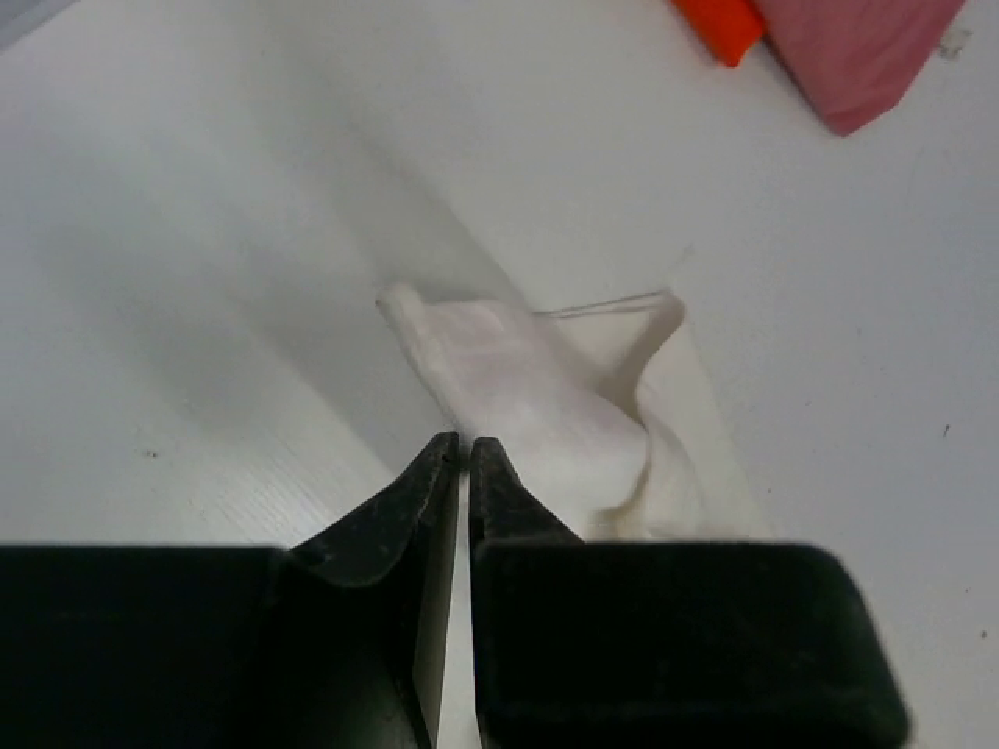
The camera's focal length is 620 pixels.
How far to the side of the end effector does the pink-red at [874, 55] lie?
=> 8.6 in to the right
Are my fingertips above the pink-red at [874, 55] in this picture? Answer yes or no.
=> No
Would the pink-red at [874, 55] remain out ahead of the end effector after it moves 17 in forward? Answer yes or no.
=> No
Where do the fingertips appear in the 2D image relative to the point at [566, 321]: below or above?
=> Below
